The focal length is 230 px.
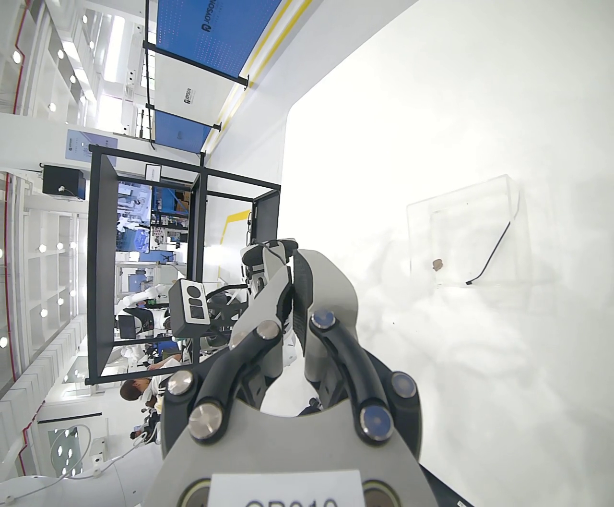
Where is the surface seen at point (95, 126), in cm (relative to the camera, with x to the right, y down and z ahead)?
(-402.6, -238.9, 420.2)

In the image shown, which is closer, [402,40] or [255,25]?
[402,40]

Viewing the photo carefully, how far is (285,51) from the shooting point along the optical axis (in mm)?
2243

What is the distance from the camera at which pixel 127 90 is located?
412.2 centimetres

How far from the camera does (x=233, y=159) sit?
337.3 centimetres

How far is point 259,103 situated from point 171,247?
2.950 metres

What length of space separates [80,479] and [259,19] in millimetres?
3043

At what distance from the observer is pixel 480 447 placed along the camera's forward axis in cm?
21.0

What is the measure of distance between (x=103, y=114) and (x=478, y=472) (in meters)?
6.388

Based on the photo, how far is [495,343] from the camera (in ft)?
0.692

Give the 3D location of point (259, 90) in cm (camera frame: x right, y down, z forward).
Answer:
(-52.2, -193.2, 274.5)

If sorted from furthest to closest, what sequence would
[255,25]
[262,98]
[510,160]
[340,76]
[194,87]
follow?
[194,87], [262,98], [255,25], [340,76], [510,160]

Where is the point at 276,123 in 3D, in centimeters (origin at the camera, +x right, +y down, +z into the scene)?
(-25.7, -123.6, 224.6)

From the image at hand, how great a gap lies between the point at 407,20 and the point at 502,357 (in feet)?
1.477

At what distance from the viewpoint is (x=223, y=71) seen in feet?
8.733

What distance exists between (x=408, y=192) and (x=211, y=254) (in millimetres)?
4004

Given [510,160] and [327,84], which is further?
[327,84]

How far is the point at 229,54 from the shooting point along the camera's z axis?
2.397 metres

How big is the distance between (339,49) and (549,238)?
74.02 inches

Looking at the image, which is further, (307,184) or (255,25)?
(255,25)

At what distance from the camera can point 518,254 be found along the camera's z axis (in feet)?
0.653

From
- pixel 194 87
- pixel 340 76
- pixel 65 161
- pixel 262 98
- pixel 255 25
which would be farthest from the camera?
pixel 65 161

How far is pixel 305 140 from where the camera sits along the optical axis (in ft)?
1.741
